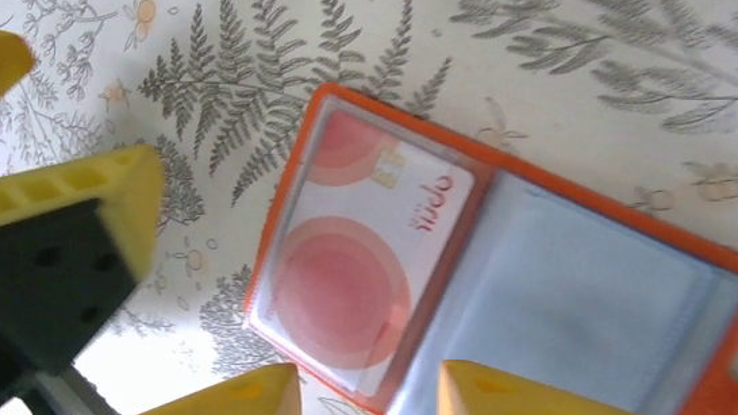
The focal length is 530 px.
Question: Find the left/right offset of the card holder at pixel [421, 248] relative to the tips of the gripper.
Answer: right 1.8 centimeters

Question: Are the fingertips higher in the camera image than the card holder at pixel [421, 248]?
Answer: no

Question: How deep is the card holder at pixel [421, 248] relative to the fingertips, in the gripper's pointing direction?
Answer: roughly 7.6 centimeters

